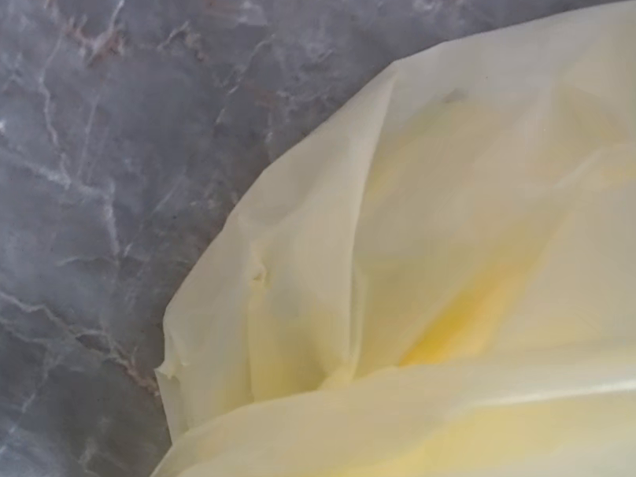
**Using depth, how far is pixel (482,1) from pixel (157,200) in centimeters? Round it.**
10

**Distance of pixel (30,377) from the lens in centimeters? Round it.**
10

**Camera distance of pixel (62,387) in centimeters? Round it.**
11

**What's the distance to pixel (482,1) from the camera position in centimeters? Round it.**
16

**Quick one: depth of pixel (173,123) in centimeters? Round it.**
12

